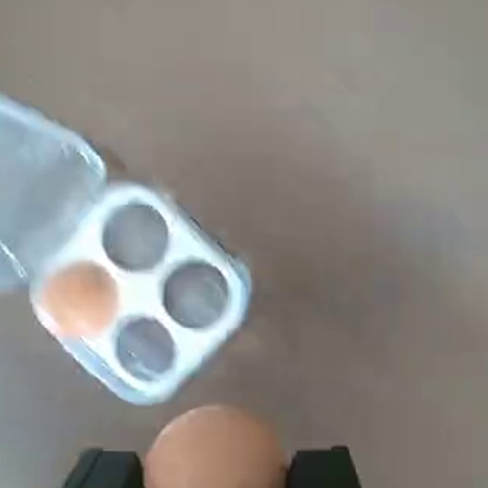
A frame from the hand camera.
Is the breadth of the egg @ (74, 302) smaller than 7 cm? Return JSON.
=> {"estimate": true}
Depth to the egg @ (74, 302), please. [centimetres] Return JSON.
=> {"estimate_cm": 32.2}
